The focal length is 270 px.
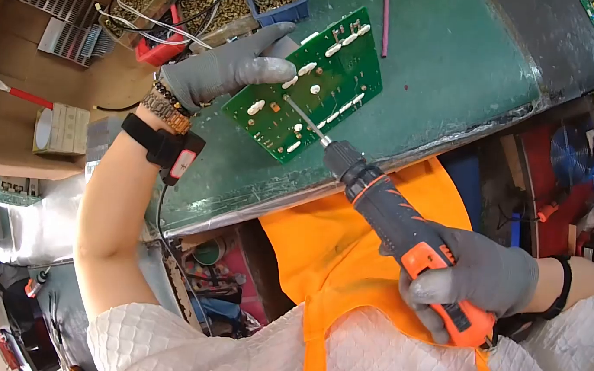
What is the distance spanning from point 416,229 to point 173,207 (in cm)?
38.5

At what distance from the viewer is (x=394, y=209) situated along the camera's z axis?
0.666 ft

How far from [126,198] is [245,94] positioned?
0.159 meters

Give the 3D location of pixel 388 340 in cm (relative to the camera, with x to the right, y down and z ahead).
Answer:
(8.9, 14.7, 21.1)

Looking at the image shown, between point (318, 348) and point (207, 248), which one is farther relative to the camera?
point (207, 248)

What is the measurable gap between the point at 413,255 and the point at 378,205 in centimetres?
5.0

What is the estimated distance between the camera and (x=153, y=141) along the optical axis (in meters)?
0.235

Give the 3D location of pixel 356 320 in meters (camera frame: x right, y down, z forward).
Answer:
(0.060, 0.133, 0.233)

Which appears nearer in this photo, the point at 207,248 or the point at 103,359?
the point at 103,359

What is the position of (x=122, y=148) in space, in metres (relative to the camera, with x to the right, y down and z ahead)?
(-0.169, -0.034, 0.217)

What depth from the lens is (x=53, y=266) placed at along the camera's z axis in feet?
1.632

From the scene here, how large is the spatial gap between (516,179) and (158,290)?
55.94 inches

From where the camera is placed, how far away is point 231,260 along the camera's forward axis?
824 millimetres

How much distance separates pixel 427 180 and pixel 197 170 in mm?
449

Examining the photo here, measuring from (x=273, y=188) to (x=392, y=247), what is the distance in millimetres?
233

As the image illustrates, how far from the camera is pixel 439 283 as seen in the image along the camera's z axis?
0.156 m

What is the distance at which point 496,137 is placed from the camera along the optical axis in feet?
3.252

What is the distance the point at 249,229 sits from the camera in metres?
0.853

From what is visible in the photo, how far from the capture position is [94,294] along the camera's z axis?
0.643 ft

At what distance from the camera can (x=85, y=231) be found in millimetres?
203
